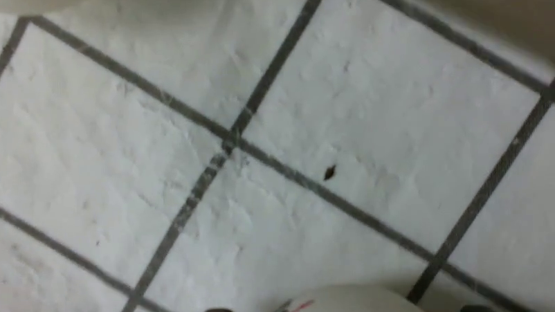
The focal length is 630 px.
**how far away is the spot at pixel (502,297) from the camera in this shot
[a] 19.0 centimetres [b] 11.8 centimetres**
[b] 11.8 centimetres

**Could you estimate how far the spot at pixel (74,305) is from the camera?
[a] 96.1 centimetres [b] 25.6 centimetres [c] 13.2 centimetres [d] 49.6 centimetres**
[c] 13.2 centimetres

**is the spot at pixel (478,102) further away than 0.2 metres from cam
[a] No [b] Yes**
[a] No

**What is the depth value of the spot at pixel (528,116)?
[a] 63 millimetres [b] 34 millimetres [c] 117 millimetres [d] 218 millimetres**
[c] 117 millimetres

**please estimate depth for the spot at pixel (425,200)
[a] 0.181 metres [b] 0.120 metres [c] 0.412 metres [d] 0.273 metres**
[b] 0.120 metres

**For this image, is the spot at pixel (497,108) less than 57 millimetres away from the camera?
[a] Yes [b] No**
[b] No

